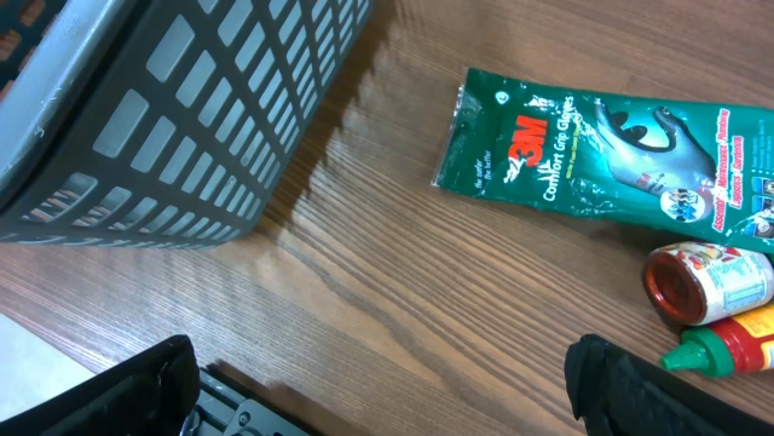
Operator: On which side of the green packet at 654,162, right or left as the camera sees it, should a brace go so it doesn't tip when the gripper pushes it sideways?
Robot: right
Operator: Would a gripper entering from the left border of the photo reach the green packet at 654,162 sooner than one entering from the right border?
Robot: no
Operator: Turning the image 90 degrees counterclockwise, in which half would the grey slatted basket at 154,149 land, top or bottom?
Robot: bottom
